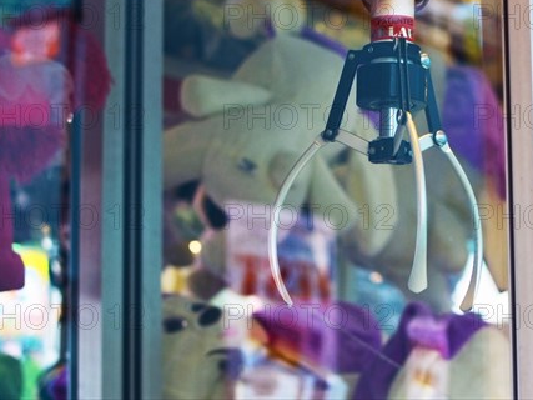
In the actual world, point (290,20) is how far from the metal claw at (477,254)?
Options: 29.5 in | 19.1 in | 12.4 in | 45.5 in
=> 12.4 in
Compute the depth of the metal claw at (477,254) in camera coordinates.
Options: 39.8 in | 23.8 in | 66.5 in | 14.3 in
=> 39.8 in
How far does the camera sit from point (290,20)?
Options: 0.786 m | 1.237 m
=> 1.237 m
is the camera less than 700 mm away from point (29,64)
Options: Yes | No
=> No
